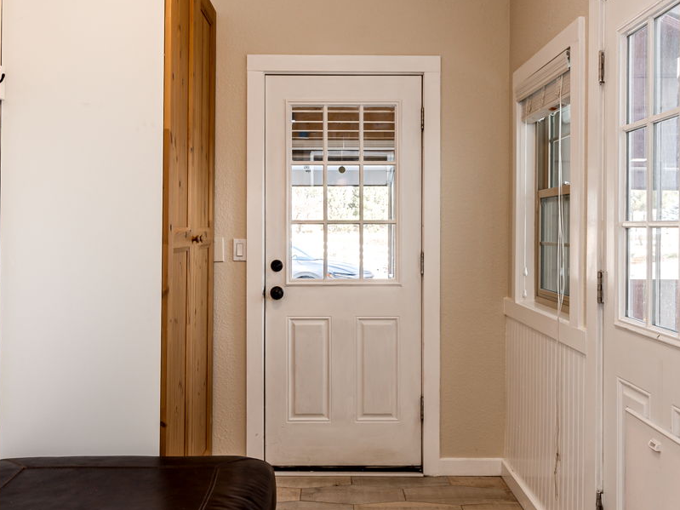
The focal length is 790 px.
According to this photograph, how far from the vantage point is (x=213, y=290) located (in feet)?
12.3

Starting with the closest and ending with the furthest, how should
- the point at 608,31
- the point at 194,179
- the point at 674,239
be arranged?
the point at 674,239, the point at 608,31, the point at 194,179

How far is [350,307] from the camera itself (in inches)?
153

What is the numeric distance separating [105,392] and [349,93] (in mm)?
1939

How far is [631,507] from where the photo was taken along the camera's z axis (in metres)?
2.26

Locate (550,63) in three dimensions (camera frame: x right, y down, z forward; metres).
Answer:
(0.81, -0.73, 3.00)

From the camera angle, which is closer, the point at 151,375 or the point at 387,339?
the point at 151,375

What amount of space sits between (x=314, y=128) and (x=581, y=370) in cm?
184

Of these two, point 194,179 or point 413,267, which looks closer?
point 194,179

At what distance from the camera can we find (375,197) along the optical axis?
3896 mm

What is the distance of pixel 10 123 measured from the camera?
8.26 ft

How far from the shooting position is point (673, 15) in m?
2.00

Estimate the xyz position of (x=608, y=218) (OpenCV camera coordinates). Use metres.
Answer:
(0.82, -0.11, 2.39)

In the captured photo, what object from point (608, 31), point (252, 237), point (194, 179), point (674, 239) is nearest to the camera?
point (674, 239)

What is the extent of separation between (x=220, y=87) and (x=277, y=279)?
971 millimetres

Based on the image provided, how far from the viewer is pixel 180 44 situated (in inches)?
112

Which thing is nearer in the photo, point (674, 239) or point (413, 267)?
point (674, 239)

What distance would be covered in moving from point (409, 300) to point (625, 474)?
1.72 metres

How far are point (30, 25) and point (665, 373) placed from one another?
216 centimetres

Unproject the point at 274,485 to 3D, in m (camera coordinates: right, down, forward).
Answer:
(-0.19, 0.68, 2.35)

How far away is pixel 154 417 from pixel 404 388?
1597mm

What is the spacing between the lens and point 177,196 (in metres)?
2.81

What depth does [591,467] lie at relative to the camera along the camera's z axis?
253cm
